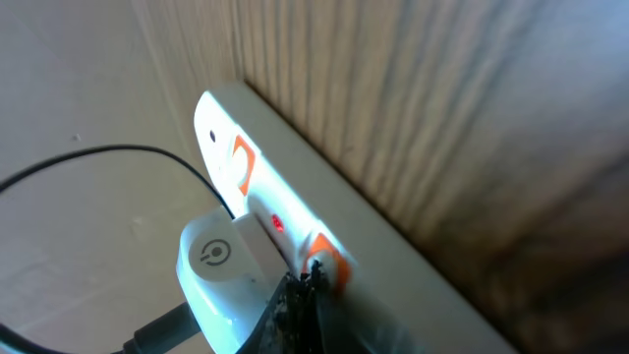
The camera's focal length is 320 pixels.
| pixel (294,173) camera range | 11 centimeters |
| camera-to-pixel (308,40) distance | 9 centimeters |
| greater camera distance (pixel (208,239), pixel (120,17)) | Pixel (120,17) |
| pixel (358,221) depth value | 10 centimeters |
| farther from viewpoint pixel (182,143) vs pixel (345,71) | Pixel (182,143) |
